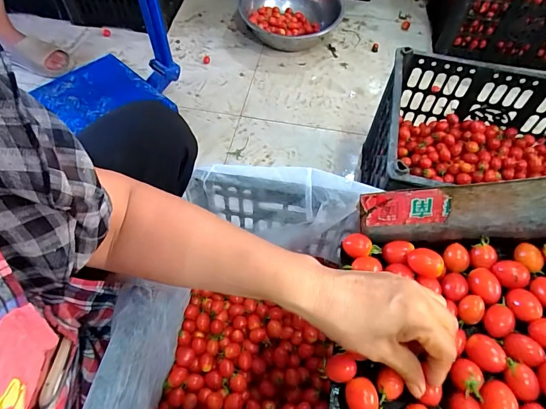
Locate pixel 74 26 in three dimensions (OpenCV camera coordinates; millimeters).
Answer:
(-603, -541, 1100)

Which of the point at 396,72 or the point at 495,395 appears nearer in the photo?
the point at 495,395

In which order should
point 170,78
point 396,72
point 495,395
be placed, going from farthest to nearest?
point 170,78, point 396,72, point 495,395

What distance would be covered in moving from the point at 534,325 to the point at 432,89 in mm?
585

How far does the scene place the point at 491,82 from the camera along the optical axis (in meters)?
0.713

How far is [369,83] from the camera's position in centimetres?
103.8

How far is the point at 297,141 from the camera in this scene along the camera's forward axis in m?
0.934

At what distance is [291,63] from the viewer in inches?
42.49

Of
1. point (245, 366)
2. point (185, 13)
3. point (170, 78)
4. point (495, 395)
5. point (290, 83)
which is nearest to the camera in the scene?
point (495, 395)

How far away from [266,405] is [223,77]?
83.8 centimetres

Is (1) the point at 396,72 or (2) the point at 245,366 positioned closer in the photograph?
(2) the point at 245,366

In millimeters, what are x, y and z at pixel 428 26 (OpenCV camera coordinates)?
(517, -594, 1182)

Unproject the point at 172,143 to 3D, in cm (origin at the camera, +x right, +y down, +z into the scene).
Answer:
(-11.9, -7.4, 43.4)

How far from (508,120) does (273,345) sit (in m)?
0.674

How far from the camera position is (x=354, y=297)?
0.893 feet

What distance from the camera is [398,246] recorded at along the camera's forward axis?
365 mm

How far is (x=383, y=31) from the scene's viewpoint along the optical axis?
1.199 m

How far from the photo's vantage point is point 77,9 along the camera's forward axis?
1.081 metres

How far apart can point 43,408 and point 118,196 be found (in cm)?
22.5

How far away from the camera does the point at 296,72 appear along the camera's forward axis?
104.5 centimetres

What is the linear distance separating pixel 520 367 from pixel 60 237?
13.88 inches

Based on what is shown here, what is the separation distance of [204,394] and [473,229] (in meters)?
0.454

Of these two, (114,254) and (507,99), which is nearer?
(114,254)
